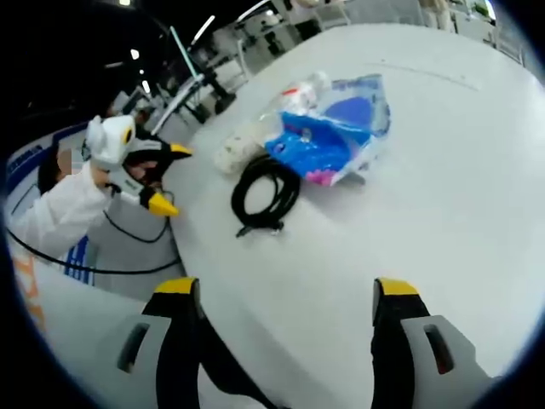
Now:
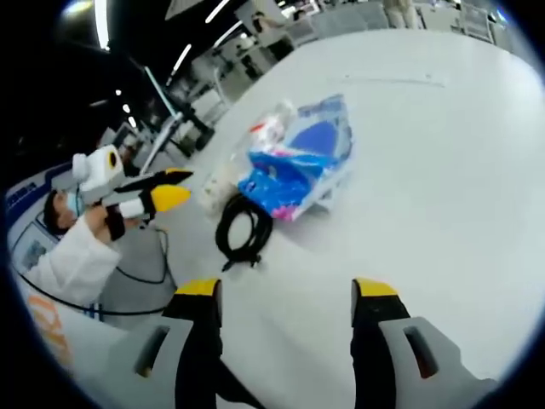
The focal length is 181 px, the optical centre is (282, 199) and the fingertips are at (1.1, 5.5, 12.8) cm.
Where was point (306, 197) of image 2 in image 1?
[347, 162]
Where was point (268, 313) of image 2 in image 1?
[287, 285]
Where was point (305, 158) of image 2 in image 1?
[343, 125]
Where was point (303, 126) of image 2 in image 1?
[337, 98]
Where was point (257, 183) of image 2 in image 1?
[287, 145]
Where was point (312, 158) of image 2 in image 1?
[351, 126]
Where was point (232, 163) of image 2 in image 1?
[259, 122]
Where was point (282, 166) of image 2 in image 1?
[319, 129]
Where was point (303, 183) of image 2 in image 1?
[342, 149]
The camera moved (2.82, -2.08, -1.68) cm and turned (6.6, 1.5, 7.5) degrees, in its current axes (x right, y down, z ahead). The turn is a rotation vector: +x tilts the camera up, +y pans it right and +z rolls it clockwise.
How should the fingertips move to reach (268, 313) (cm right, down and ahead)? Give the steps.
Match in image 1: (287, 285)
Lens distortion: too large to triangulate
Estimated depth ≈ 18.0 cm
Right of the camera ≈ -1.6 cm
Down from the camera ≈ 13.4 cm
From the fingertips = (right, down, depth) - fingertips = (-1.6, 13.4, 18.0) - (1.1, 5.5, 12.8) = (-2.7, 7.9, 5.2) cm
Between the fingers? no
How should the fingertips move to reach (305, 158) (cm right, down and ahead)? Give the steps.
Match in image 1: (343, 125)
Lens distortion: too large to triangulate
Estimated depth ≈ 20.3 cm
Right of the camera ≈ 2.6 cm
Down from the camera ≈ -4.8 cm
From the fingertips = (right, down, depth) - fingertips = (2.6, -4.8, 20.3) - (1.1, 5.5, 12.8) = (1.5, -10.3, 7.5) cm
Between the fingers? no
